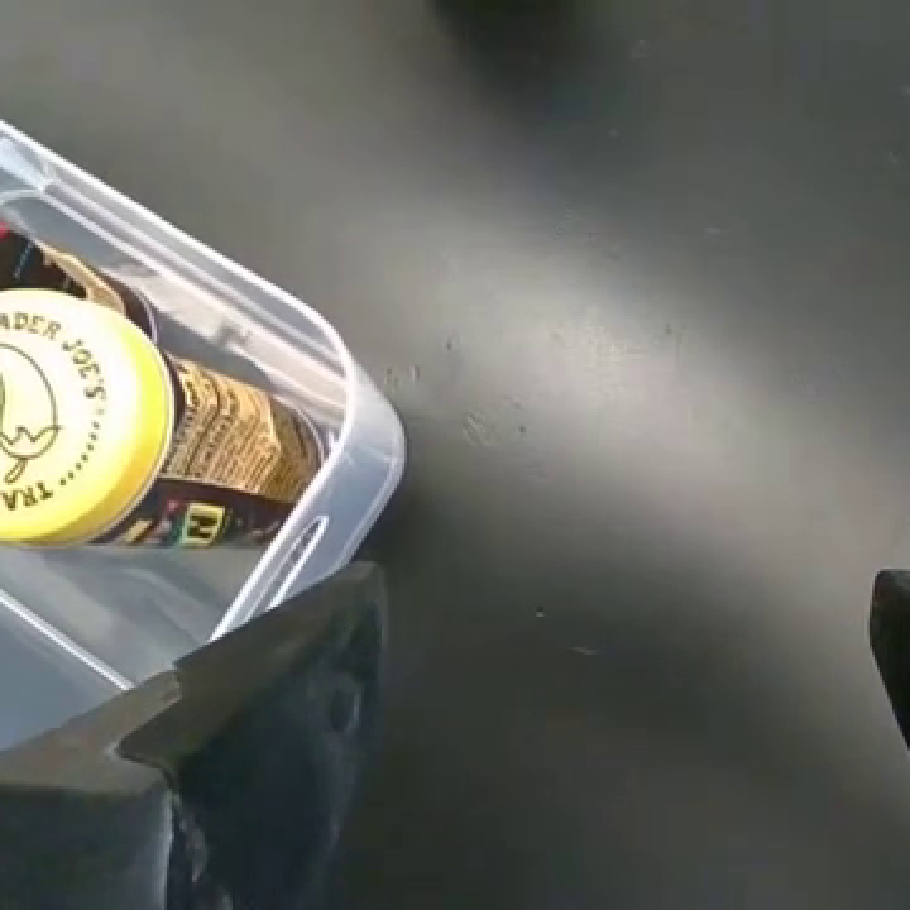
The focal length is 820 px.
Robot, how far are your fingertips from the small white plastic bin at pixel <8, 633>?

0.237 m

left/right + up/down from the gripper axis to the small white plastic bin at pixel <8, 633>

left 0.183 m, down 0.085 m

